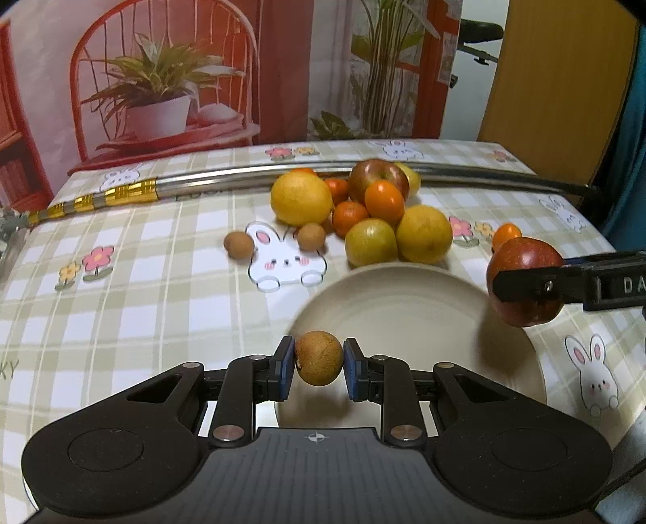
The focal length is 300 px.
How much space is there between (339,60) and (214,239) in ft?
1.721

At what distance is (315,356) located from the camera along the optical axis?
14.0 centimetres

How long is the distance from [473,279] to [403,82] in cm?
58.3

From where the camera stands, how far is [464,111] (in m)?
0.940

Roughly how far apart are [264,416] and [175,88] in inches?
24.14

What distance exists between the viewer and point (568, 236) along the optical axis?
343 mm

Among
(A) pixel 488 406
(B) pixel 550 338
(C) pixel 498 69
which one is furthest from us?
(C) pixel 498 69

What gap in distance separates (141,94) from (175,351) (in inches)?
21.82

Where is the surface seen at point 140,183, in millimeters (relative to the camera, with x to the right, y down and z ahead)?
(-222, -112, 321)

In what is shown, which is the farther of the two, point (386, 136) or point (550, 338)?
point (386, 136)

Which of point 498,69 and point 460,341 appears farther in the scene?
point 498,69

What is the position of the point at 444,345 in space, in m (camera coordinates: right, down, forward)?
(0.100, 0.057, 0.217)

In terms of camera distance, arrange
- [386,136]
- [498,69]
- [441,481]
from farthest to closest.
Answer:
1. [386,136]
2. [498,69]
3. [441,481]

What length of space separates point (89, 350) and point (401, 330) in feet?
0.854

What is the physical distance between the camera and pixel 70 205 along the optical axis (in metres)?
0.307

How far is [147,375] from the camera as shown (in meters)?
0.191

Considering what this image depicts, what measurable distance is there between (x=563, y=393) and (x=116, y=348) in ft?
1.264

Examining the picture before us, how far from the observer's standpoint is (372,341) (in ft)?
0.717

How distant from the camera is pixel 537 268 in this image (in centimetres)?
13.1

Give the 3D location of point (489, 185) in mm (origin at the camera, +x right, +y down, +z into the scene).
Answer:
(275, -140, 412)

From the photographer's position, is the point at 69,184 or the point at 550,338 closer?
the point at 550,338

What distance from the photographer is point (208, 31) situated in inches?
16.35

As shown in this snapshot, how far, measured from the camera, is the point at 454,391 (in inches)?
3.01
